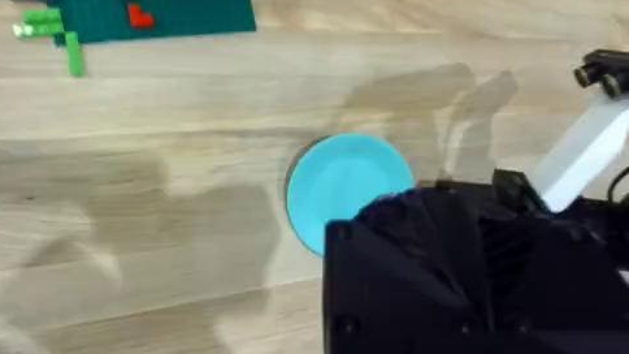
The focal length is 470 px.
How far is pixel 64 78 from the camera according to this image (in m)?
0.36

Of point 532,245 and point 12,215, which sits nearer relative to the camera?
point 532,245

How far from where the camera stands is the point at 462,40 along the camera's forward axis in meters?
0.52

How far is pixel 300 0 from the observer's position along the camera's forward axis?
440 millimetres

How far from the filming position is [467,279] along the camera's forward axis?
0.14 meters

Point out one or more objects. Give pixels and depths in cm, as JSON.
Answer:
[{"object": "plate", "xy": [343, 181], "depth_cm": 43.9}]

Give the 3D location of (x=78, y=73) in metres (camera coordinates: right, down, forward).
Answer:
(-0.179, -0.079, 0.358)

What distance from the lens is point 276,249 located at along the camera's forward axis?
0.41 meters

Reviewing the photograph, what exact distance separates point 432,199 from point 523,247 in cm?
3.6

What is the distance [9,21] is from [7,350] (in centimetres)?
23.5

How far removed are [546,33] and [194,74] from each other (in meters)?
0.43

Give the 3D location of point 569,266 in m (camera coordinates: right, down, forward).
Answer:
(0.081, 0.028, 0.150)

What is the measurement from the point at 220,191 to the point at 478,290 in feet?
0.94

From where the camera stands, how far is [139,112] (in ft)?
1.23

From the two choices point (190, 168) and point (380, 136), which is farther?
point (380, 136)

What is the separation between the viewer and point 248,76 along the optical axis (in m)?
0.41

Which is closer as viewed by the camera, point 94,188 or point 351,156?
point 94,188

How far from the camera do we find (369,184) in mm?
449
